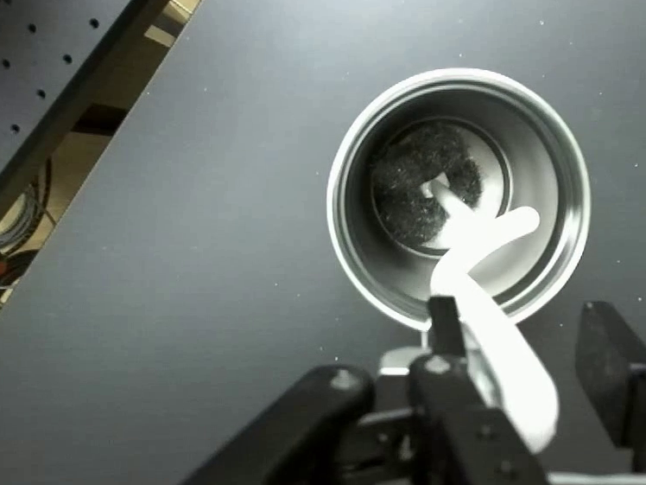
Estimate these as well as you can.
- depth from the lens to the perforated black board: 461 mm
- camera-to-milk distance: not in frame
